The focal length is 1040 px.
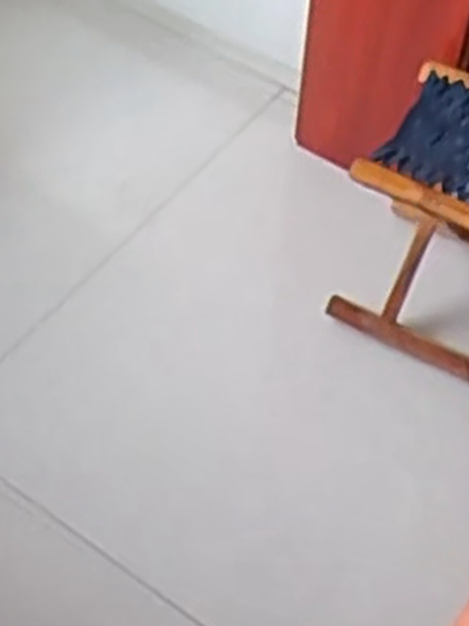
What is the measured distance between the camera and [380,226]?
163.5 cm

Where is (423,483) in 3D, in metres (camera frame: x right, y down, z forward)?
(0.249, 0.224, 1.375)

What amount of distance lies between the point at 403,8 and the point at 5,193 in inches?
37.90

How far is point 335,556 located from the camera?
4.308 ft

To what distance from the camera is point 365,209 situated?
1.656 m

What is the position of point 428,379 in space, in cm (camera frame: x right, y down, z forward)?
(27.3, 9.3, 146.3)

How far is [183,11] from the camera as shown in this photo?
6.229 feet

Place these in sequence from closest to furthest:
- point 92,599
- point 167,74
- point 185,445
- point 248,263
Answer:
point 92,599 < point 185,445 < point 248,263 < point 167,74

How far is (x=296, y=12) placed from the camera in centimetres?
182.6

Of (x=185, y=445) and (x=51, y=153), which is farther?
(x=51, y=153)

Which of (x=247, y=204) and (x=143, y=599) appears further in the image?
(x=247, y=204)

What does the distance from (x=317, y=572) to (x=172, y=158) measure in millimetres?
1004

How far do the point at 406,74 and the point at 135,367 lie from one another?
23.96 inches

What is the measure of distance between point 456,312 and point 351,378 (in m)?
0.201

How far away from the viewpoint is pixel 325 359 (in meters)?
1.488

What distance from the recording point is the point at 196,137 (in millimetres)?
2015

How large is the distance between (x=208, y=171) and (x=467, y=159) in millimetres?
489

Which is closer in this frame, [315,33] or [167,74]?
[315,33]

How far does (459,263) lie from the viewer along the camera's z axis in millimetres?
1582

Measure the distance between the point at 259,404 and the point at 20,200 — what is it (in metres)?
0.893

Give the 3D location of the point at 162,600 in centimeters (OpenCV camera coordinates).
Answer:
(-8.7, 34.6, 127.1)

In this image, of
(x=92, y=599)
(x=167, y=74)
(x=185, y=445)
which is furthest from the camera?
(x=167, y=74)

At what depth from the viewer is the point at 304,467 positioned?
4.577 ft
